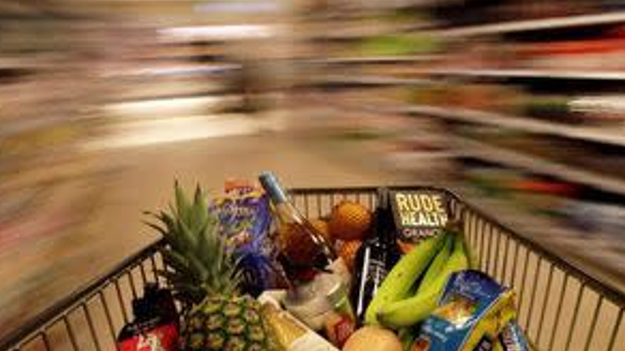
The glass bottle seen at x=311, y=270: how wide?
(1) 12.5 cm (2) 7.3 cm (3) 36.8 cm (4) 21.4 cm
(2) 7.3 cm
